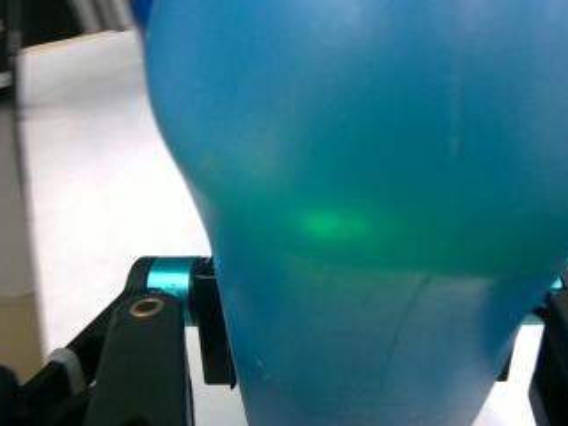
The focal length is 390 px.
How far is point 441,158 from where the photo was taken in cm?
4.2

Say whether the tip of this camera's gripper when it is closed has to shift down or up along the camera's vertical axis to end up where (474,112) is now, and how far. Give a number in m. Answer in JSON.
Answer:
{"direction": "up", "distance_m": 0.018}

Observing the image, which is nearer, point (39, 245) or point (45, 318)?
point (45, 318)

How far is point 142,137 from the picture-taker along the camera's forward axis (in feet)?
1.21

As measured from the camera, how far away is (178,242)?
274mm

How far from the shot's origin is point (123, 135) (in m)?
0.38

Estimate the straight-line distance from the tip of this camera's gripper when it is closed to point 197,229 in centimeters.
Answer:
18.5

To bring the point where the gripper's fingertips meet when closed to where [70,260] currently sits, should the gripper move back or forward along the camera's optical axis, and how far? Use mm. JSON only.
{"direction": "forward", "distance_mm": 156}

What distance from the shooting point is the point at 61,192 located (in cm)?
31.9

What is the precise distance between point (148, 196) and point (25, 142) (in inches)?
6.41

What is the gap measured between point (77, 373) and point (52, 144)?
0.36 metres

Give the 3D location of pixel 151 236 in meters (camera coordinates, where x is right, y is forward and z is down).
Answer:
(-0.093, 0.278, 0.017)

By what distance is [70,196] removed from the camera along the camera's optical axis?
12.44 inches

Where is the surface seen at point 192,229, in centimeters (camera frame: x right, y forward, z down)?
(-6.5, 28.1, 1.2)

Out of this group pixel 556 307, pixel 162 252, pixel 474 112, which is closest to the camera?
pixel 474 112

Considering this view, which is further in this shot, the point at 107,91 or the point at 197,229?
the point at 107,91

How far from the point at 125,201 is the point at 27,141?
152 millimetres

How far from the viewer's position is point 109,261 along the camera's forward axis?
0.27 meters

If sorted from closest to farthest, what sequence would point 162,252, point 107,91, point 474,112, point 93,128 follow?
point 474,112, point 162,252, point 93,128, point 107,91

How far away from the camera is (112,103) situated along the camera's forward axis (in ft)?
1.38

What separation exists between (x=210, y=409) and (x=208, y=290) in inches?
5.34

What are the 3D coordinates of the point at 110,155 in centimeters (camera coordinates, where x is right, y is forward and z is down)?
(-15.5, 35.3, -5.2)

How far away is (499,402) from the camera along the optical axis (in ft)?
0.61

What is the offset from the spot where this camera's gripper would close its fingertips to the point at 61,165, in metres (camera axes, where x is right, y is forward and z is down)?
(-0.209, 0.233, -0.048)

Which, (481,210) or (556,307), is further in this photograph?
(556,307)

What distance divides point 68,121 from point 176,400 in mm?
420

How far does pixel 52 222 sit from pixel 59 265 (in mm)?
47
